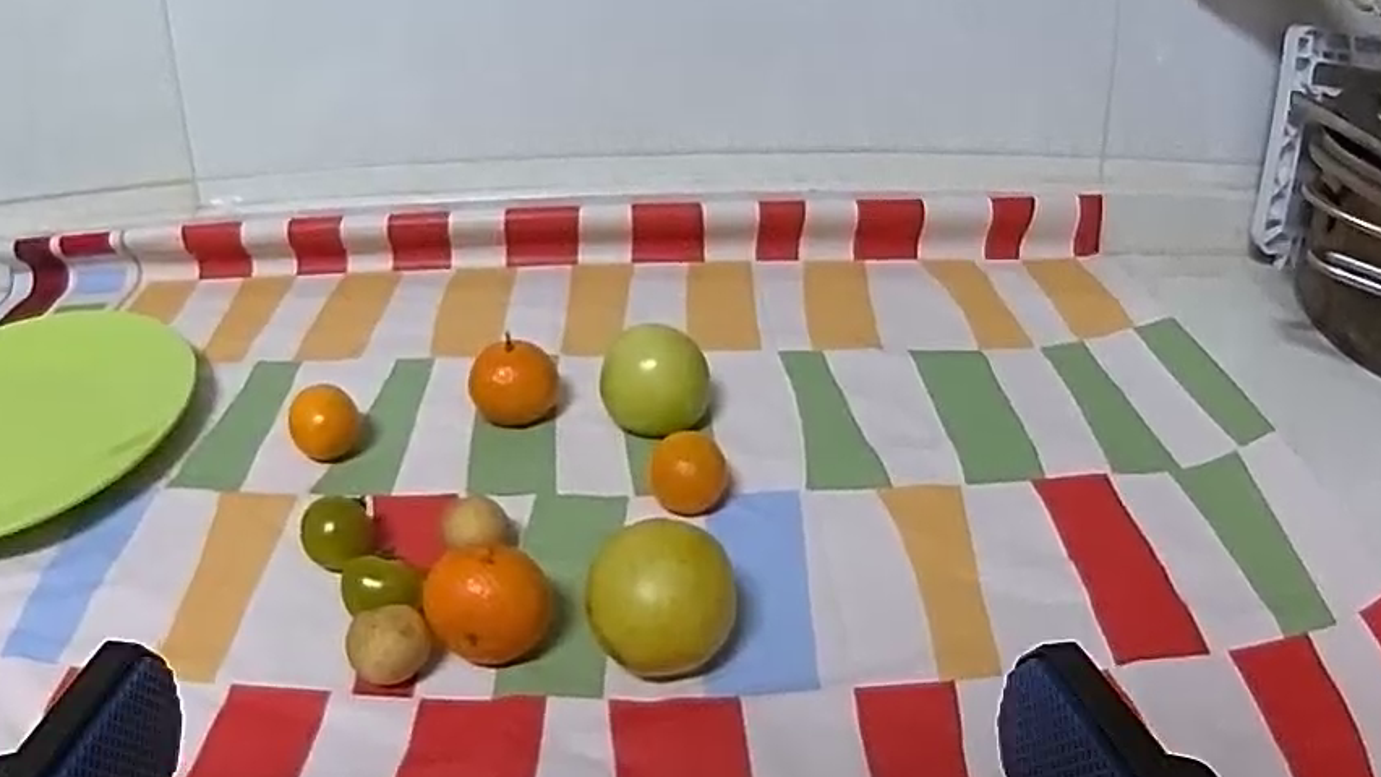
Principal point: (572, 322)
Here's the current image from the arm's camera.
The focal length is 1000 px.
What would the coordinates of the green apple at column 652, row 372 be in the camera's reference frame (x right, y down, z forward), in mm?
Answer: (27, 9, 426)
